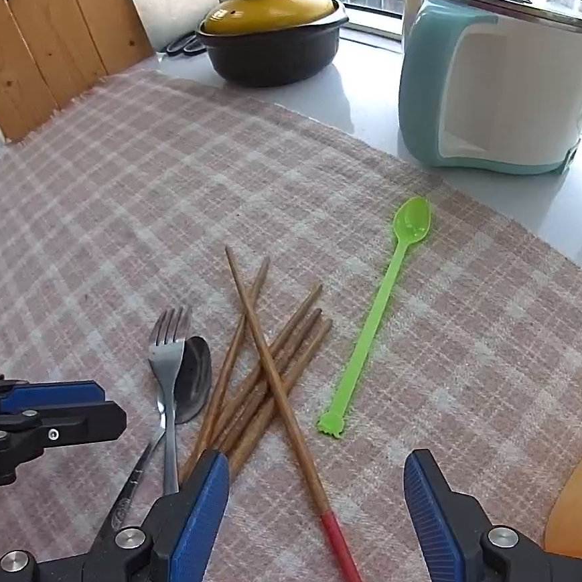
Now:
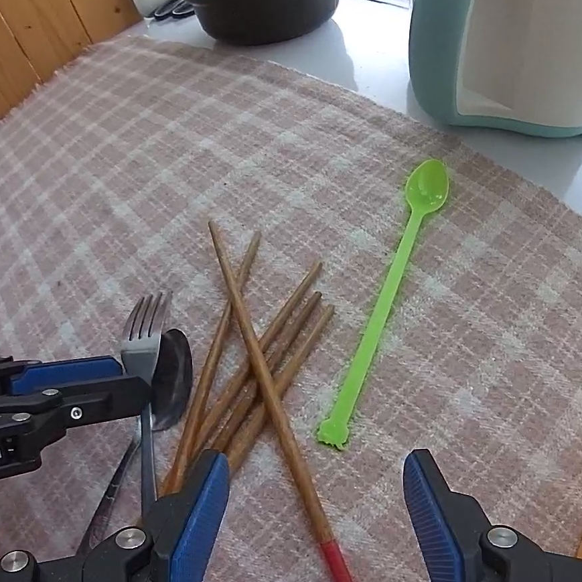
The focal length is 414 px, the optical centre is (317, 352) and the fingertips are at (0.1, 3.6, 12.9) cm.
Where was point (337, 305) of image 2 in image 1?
[335, 320]
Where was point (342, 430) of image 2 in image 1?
[339, 422]
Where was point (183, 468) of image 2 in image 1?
[198, 457]
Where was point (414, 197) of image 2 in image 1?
[401, 229]
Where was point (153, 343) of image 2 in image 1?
[178, 347]
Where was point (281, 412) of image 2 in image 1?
[288, 407]
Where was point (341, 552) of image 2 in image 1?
[338, 525]
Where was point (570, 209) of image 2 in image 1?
[538, 238]
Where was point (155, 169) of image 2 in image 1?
[173, 199]
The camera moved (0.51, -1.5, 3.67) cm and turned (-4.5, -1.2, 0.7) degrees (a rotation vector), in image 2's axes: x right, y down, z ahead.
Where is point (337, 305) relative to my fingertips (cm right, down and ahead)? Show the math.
Same point in image 1: (335, 320)
Lens distortion: small
With the camera's turn undone = (335, 320) rotated by (4.5, 1.2, -0.7) degrees = (343, 287)
Parallax in y = 287 - 305 = -18 px
Pixels from centre = 287 - 352 = -65 px
Depth = (focal length * move down - pixels from centre * move ahead) / parallax = (414 * (-1.5) - (-65) * 3.67) / (-18) = (-621 - (-238.55)) / (-18) = -382.45 / (-18) = 21.2 cm
Right of the camera = (x - centre x) * depth / focal length = (337 - 317) * 21.2 / 414 = 1.0 cm
Down from the camera = (y - centre y) * depth / focal length = (305 - 352) * 21.2 / 414 = -2.4 cm
From the fingertips = (right, down, depth) - fingertips = (1.0, -2.4, 21.2) - (0.1, 3.6, 12.9) = (0.9, -6.0, 8.3) cm
Would the fingertips close on that exact spot? no
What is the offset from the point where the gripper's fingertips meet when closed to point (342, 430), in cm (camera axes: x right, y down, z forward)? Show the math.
Same point in image 1: (339, 422)
Lens distortion: small
With the camera's turn undone = (339, 422) rotated by (4.5, 1.2, -0.7) degrees = (348, 389)
Parallax in y = 389 - 430 = -41 px
Pixels from centre = 389 - 352 = 37 px
Depth = (focal length * move down - pixels from centre * move ahead) / parallax = (414 * (-1.5) - 37 * 3.67) / (-41) = (-621 - 135.79) / (-41) = -756.79 / (-41) = 18.5 cm
Right of the camera = (x - centre x) * depth / focal length = (342 - 317) * 18.5 / 414 = 1.1 cm
Down from the camera = (y - centre y) * depth / focal length = (430 - 352) * 18.5 / 414 = 3.5 cm
From the fingertips = (right, down, depth) - fingertips = (1.1, 3.5, 18.5) - (0.1, 3.6, 12.9) = (1.0, -0.1, 5.6) cm
Would the fingertips close on that exact spot? no
